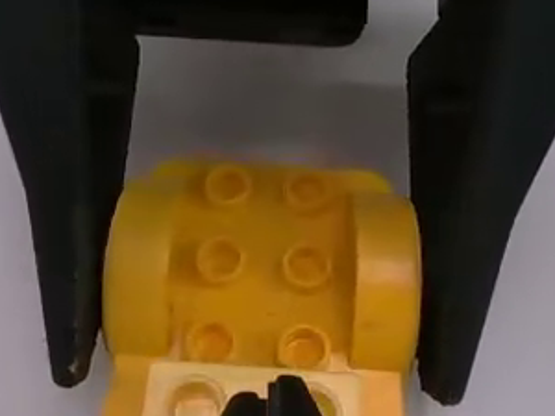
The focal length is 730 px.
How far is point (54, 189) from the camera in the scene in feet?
0.372

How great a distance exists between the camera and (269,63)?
0.597ft

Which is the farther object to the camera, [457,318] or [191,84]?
[191,84]

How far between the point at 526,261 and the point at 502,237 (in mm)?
46

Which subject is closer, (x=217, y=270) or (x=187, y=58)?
(x=217, y=270)

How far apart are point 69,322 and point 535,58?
0.085 metres

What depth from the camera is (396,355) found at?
12.4 cm

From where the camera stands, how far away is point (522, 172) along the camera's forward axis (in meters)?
0.113

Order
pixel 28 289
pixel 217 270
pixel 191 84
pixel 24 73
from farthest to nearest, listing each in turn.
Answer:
pixel 191 84 > pixel 28 289 > pixel 217 270 > pixel 24 73

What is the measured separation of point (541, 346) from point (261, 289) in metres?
0.062

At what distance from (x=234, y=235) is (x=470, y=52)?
5.2 centimetres

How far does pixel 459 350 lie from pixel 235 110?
0.081 meters

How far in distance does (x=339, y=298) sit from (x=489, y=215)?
30 millimetres

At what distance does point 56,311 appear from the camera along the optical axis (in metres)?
0.120

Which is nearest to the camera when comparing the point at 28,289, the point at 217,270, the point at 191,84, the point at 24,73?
the point at 24,73

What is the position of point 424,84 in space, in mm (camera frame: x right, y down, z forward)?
(31, -26, 151)

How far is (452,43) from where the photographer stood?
132mm

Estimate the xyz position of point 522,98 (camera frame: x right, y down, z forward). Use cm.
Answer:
(3.7, -1.7, 10.9)

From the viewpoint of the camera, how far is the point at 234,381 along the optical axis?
114 millimetres

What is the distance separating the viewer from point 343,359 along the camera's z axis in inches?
4.92

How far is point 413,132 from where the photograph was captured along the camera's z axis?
0.151 m

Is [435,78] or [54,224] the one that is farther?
[435,78]

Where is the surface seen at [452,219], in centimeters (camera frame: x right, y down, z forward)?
(2.8, 0.2, 11.8)
